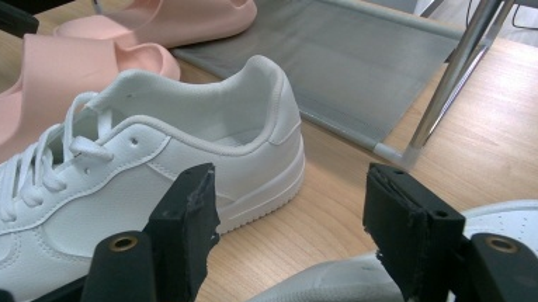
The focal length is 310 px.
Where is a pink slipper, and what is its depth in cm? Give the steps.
Pixel: (169, 23)
Edges: (65, 23), (250, 23)
Apparent size = 250 - 65 = 185 px
Actual size ≈ 23.9 cm
Distance = focal length · actual size / apparent size = 310 · 23.9 / 185 = 40.0 cm
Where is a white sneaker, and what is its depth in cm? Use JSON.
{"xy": [76, 191], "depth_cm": 16.5}
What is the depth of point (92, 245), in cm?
17.4
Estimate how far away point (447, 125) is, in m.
0.300
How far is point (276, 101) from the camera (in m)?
0.188
